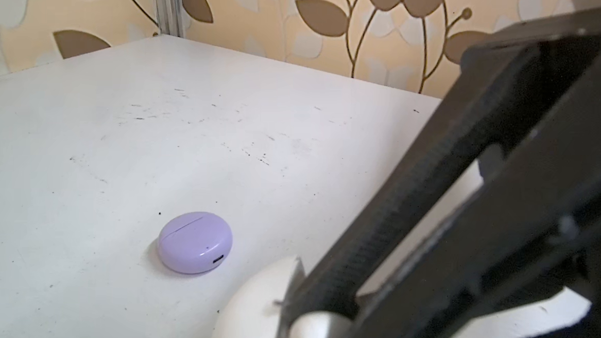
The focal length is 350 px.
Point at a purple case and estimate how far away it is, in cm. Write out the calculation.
Location: (197, 237)
Edges: (194, 212), (194, 273)
Size in the image = 273 - 212 = 61 px
Actual size ≈ 4.5 cm
Depth = focal length * actual size / size in the image = 350 * 4.5 / 61 = 25.8 cm
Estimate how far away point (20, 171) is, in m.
0.301
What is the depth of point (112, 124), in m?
0.386
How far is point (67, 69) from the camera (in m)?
0.486
